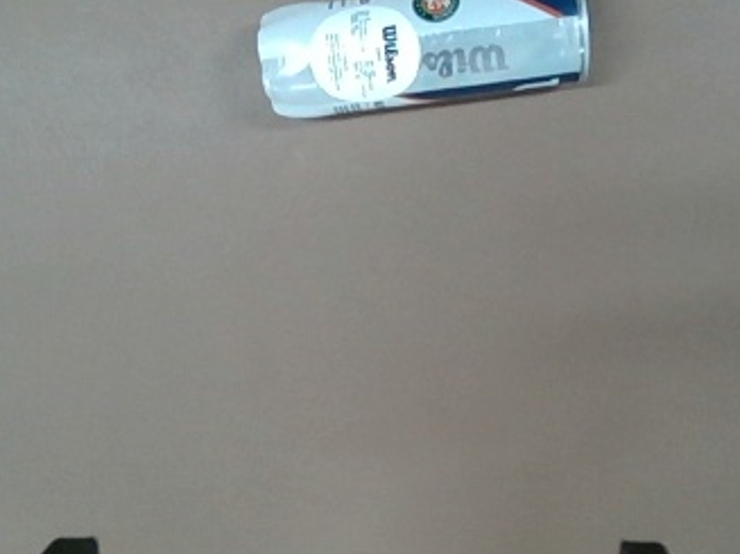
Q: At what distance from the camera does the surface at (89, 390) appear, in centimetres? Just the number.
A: 68.3
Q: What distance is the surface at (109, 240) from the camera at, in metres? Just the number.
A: 0.659
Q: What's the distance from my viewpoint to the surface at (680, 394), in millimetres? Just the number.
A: 649
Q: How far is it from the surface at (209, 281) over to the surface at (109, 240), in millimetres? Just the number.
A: 79
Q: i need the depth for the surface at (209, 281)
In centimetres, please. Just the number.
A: 65.9
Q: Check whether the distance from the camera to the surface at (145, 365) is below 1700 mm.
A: Yes
